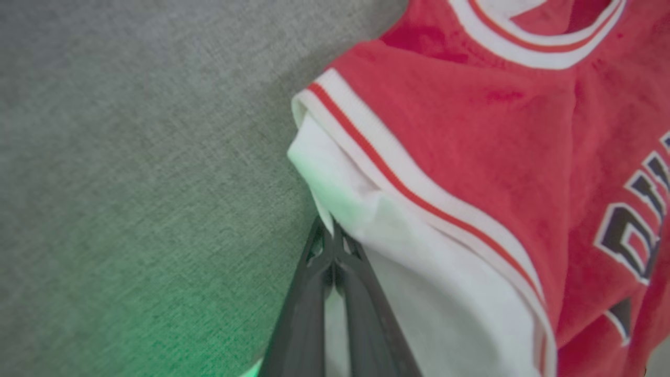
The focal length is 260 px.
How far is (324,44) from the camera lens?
0.367 ft

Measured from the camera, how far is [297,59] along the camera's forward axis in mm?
109

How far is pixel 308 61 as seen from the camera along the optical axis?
11.0 centimetres
